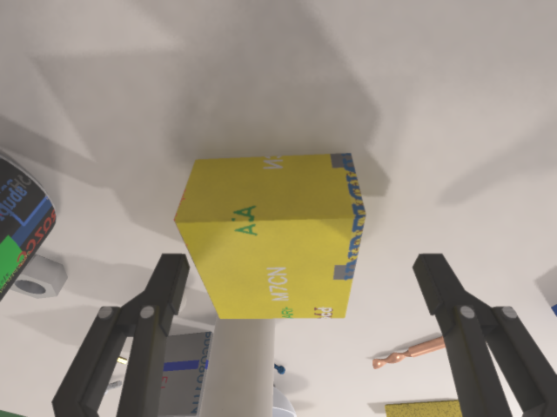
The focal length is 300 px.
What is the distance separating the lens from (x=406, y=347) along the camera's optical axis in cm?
26.7

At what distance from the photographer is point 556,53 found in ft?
0.307

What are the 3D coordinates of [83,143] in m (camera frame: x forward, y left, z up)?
(0.122, 0.078, 0.026)

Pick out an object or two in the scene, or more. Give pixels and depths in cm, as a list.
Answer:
- bolt [279, 368]: 30.2 cm
- nut [42, 275]: 17.4 cm
- cylinder [240, 369]: 18.9 cm
- box [274, 234]: 10.4 cm

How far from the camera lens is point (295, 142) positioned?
11.9cm

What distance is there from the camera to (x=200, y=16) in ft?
0.291

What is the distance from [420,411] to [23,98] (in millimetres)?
498

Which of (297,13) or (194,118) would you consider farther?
(194,118)

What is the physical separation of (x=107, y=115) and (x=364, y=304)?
18.9 cm

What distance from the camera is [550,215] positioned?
0.474ft

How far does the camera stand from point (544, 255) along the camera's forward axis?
0.167 m

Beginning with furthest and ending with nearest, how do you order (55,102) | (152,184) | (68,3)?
(152,184)
(55,102)
(68,3)

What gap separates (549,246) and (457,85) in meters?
0.120

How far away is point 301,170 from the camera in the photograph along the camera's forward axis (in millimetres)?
115

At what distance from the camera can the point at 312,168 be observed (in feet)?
0.379

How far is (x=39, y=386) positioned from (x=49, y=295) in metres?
0.317

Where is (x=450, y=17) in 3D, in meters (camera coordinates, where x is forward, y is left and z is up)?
(0.087, -0.050, 0.055)

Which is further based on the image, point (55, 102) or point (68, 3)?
point (55, 102)
